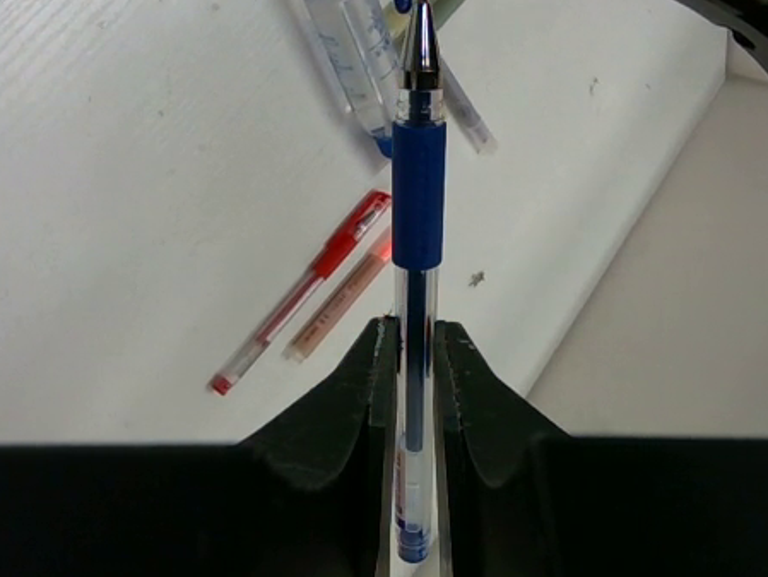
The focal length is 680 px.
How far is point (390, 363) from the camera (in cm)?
12.0
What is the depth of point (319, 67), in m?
0.33
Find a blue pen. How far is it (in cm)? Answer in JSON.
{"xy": [421, 118], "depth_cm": 12.3}
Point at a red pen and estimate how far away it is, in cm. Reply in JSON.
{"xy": [368, 213], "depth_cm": 39.6}
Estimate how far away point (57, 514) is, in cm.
3.2
